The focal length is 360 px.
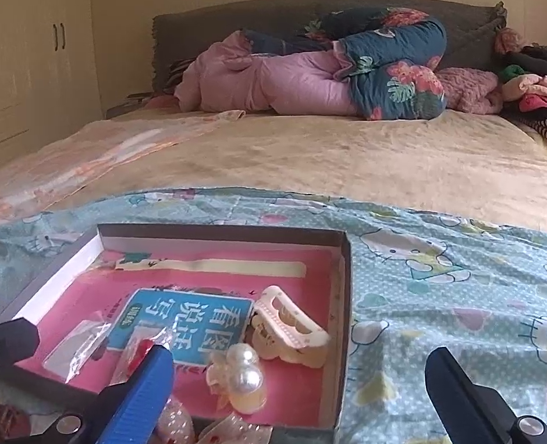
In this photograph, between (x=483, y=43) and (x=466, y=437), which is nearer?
(x=466, y=437)

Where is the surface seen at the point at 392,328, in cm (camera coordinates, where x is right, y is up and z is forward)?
(9.2, -8.2, 25.7)

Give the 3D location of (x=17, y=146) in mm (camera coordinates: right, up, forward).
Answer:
(-1767, 562, 1961)

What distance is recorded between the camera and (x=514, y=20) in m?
1.538

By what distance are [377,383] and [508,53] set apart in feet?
6.113

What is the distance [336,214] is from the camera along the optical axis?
445 mm

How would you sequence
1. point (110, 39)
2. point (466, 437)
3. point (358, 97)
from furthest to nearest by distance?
point (110, 39)
point (358, 97)
point (466, 437)

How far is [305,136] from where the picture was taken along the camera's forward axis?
0.906 metres

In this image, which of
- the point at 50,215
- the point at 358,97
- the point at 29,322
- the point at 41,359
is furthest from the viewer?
the point at 358,97

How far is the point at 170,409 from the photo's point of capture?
0.532 feet

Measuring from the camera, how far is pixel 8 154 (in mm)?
1903

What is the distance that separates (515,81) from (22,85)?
2892 millimetres

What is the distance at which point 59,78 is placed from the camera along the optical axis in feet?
7.256

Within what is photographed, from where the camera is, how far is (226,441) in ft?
0.479

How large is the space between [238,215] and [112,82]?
8.895 feet

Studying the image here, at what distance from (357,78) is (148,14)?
1957 millimetres

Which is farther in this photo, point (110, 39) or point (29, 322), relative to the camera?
point (110, 39)

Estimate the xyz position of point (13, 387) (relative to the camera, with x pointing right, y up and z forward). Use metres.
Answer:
(-0.223, -0.130, 0.216)

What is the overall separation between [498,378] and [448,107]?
1450 mm

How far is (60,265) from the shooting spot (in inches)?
13.48

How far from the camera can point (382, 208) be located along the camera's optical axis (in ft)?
1.522

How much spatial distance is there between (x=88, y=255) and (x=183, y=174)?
0.309m

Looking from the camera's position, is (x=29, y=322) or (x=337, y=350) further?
(x=337, y=350)
